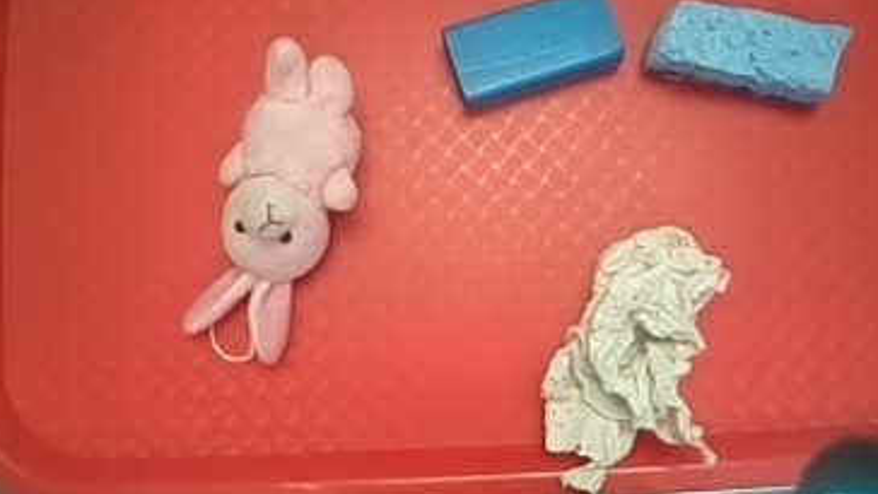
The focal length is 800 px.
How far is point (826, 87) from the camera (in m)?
0.283
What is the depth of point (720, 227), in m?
0.300
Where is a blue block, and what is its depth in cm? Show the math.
Pixel: (534, 46)
Opposite edges: (453, 71), (615, 24)
Apparent span = √((615 - 453)² + (71 - 24)²) = 169 px
Real span ≈ 6.2 cm
Distance = focal length × real span / apparent span = 800 × 6.2 / 169 = 29.3 cm
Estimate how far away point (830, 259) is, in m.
0.300
